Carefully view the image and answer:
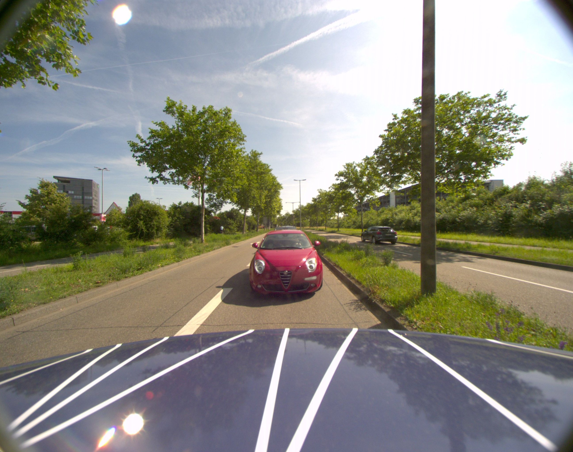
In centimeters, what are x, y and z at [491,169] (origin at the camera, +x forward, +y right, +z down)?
(1215, 1229, -353)

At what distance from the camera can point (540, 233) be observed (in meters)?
17.6

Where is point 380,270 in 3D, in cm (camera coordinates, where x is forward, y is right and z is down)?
(624, 289, 130)

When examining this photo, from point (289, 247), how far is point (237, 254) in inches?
240

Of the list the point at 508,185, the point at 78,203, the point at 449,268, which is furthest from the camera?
the point at 508,185

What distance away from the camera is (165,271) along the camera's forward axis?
7.50 metres

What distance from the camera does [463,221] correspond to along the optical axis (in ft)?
85.0

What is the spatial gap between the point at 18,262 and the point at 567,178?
146 ft

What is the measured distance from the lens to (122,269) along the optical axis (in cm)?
612

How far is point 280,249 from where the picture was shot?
6371 millimetres

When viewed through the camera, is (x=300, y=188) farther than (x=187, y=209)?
Yes

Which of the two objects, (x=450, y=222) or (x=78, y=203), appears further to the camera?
(x=450, y=222)

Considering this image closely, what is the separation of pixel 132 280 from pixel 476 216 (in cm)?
3308

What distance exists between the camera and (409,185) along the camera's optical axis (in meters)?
19.4

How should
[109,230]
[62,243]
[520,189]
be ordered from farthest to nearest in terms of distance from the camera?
[520,189], [109,230], [62,243]

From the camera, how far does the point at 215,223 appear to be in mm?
37040

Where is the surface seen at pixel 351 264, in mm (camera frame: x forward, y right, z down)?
(6867, 2188, 1246)

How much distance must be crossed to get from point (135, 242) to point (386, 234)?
2051 centimetres

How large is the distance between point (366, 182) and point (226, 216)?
33666 mm

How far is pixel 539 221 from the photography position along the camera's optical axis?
17628 millimetres

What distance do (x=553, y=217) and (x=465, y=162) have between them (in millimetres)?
13002

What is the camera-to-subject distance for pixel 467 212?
2580 centimetres

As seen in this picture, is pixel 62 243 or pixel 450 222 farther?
pixel 450 222
